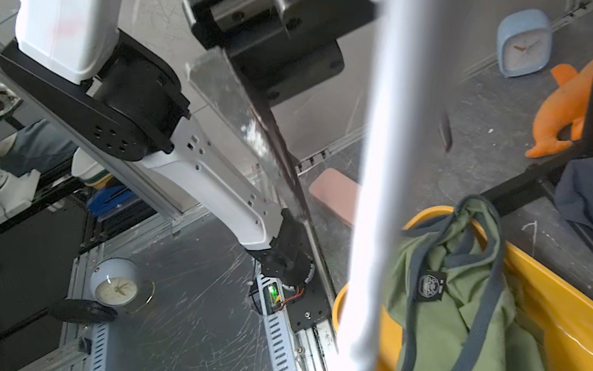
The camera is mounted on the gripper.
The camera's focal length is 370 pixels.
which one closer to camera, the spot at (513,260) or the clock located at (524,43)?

That would be the spot at (513,260).

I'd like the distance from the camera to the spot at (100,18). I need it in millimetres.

Depth: 323 mm.

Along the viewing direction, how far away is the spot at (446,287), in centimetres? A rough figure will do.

42 cm.

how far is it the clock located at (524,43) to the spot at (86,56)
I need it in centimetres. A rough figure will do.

Around 68 cm, point to point.

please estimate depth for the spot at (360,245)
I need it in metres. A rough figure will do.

The camera is 0.07 m from the spot at (360,245).

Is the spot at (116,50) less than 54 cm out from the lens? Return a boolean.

true

